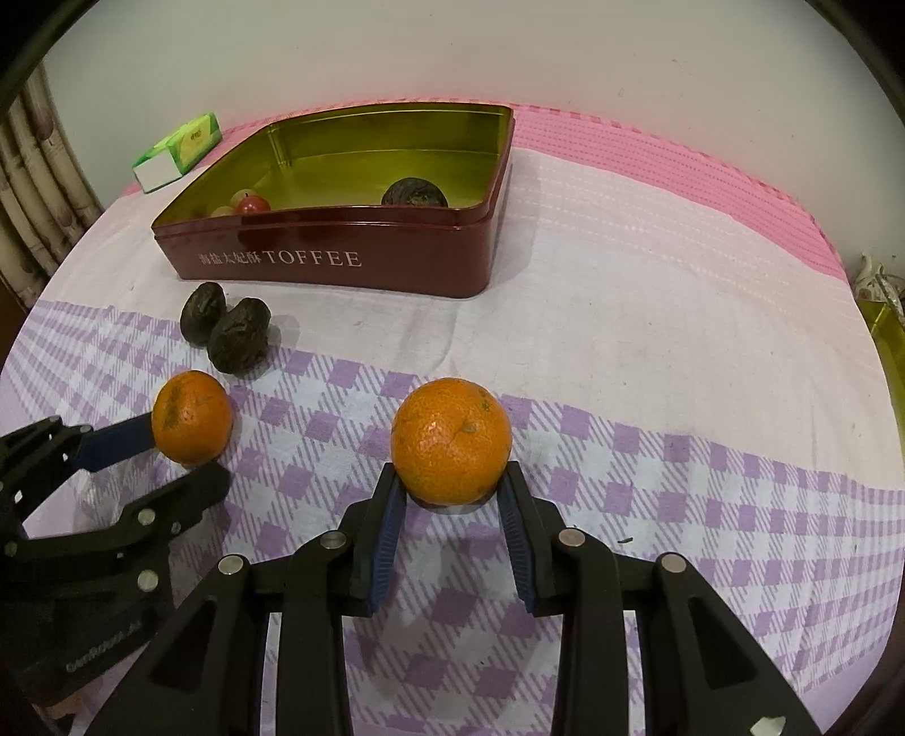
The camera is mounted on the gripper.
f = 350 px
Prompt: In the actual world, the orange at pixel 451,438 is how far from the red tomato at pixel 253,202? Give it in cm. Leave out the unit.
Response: 22

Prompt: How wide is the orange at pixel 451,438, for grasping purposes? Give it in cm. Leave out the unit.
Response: 4

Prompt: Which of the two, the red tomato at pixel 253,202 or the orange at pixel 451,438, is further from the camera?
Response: red tomato

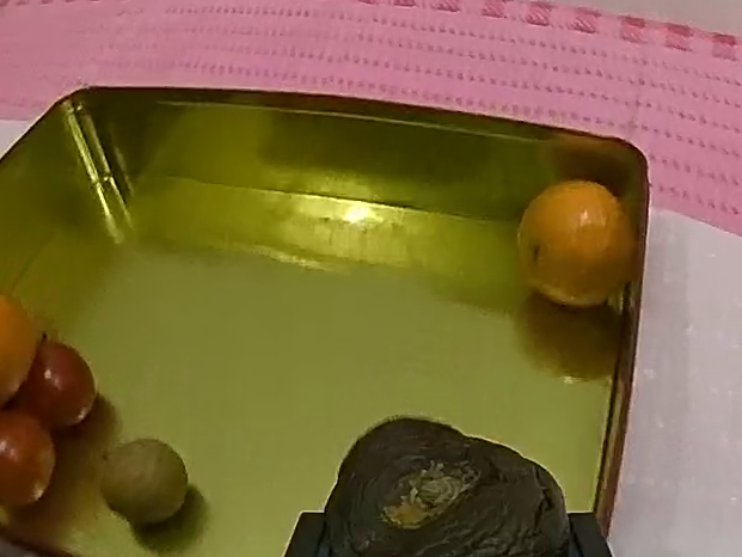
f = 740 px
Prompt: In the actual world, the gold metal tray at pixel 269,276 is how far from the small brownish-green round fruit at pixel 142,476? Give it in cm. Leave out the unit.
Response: 10

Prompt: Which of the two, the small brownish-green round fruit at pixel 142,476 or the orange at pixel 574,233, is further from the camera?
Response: orange

